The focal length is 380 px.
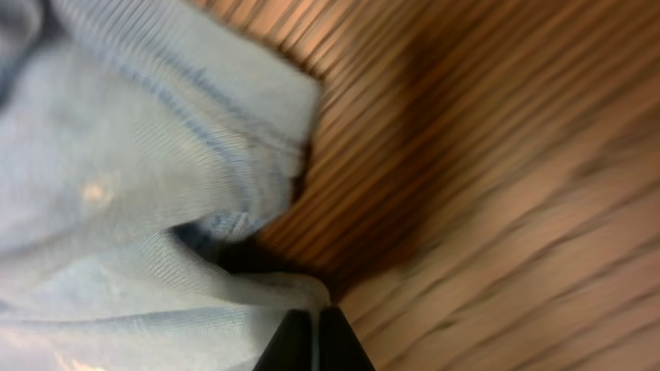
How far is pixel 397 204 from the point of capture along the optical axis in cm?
9.0

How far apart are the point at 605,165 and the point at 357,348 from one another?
0.208 feet

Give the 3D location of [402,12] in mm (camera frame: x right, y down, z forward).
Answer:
(14, -34, 74)

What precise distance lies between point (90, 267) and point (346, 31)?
0.096m

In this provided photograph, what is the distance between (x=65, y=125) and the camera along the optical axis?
0.092m

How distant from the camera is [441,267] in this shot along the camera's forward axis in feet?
0.311

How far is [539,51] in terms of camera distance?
0.073 metres

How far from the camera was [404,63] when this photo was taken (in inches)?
3.07

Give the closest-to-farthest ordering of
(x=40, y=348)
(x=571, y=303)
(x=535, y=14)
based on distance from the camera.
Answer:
1. (x=535, y=14)
2. (x=571, y=303)
3. (x=40, y=348)

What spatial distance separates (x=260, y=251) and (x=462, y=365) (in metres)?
0.065

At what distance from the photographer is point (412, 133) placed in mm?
83

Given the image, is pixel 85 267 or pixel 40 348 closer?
pixel 85 267

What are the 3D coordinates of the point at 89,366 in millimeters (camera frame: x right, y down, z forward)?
(-87, 66, 130)

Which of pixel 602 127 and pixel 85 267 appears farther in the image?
pixel 85 267

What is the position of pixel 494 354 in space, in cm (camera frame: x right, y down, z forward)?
(4.4, 4.6, 10.2)

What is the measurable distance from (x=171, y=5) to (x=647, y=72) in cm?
9.5

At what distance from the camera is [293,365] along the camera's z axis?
6.2 cm

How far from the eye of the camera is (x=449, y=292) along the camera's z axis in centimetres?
9.7

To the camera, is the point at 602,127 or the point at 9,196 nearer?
the point at 602,127

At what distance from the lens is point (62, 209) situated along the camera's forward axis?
0.327 ft

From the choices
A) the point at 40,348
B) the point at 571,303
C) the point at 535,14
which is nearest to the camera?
the point at 535,14

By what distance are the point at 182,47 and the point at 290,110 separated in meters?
0.027
